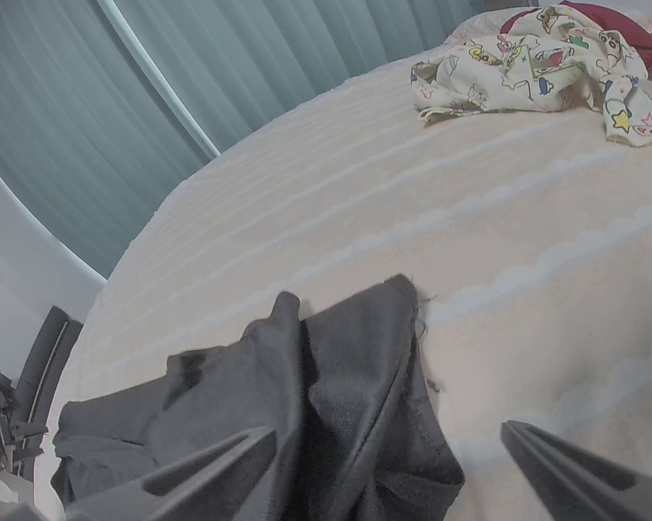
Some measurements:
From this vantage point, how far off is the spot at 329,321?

14.9 cm

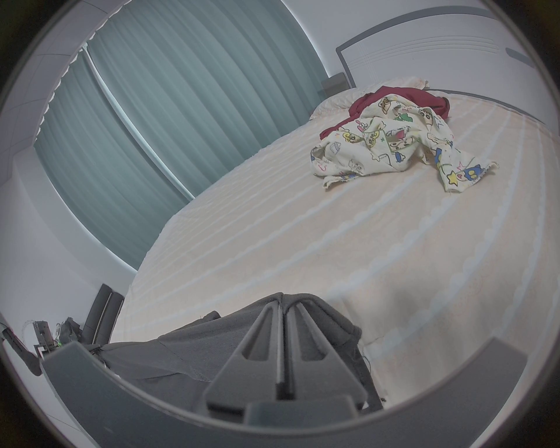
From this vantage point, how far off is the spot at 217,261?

33.4 cm

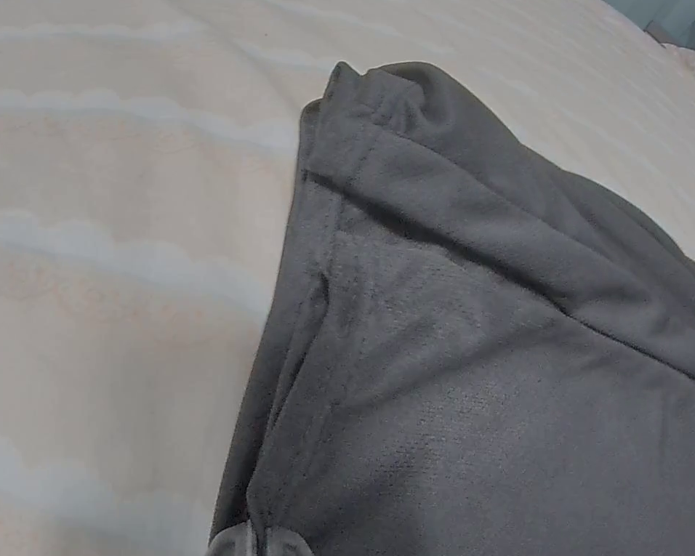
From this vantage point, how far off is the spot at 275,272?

12.7 cm

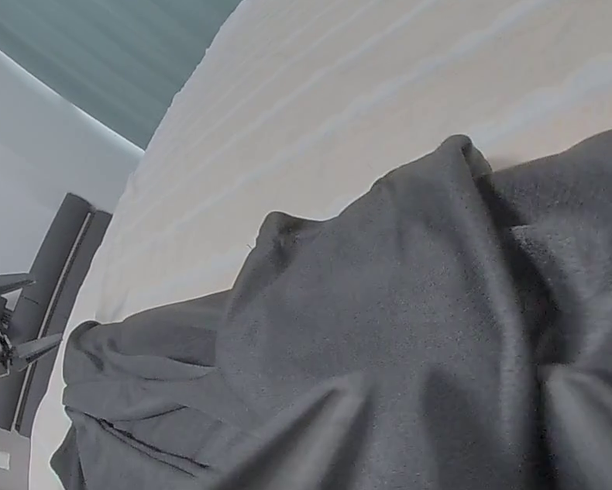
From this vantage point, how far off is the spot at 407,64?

22.8 cm

